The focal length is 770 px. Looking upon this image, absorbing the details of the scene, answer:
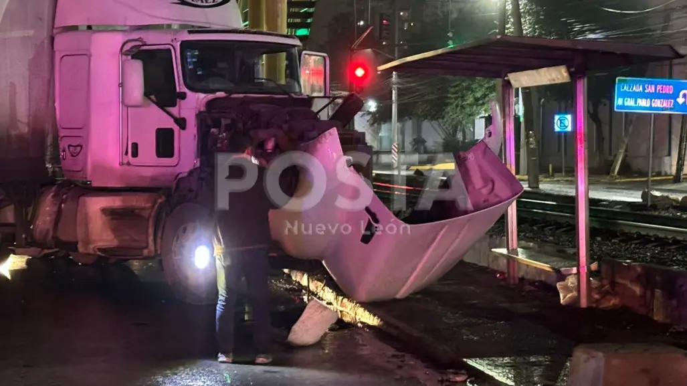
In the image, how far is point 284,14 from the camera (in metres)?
18.7

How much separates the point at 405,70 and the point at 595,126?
103 ft

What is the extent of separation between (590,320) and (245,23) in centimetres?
1388

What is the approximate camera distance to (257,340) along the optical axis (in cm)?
672

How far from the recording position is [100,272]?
11.3 metres

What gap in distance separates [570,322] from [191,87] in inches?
196

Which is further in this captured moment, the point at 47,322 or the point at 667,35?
the point at 667,35

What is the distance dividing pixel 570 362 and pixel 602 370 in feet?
3.11

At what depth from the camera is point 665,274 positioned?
23.7 ft

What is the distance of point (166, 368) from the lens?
21.2 ft

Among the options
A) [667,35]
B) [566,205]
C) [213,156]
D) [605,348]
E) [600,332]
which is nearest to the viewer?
[605,348]

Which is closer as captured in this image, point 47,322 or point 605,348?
point 605,348

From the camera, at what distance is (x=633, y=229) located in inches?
488

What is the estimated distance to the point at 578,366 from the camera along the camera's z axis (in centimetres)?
523

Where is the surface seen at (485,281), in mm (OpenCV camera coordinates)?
(1789, 1117, 9727)

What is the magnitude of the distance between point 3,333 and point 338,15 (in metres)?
46.0

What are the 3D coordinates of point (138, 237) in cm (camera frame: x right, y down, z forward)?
(-247, 54, 930)

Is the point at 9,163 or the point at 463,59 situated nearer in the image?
the point at 463,59

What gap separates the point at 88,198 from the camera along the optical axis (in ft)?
31.2

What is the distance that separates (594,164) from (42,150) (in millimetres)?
31109

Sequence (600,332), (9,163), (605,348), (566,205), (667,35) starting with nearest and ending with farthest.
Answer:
(605,348), (600,332), (9,163), (566,205), (667,35)

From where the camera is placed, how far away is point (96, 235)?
9.46 m

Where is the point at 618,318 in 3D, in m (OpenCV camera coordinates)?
(2.69, 1.22, 7.58)
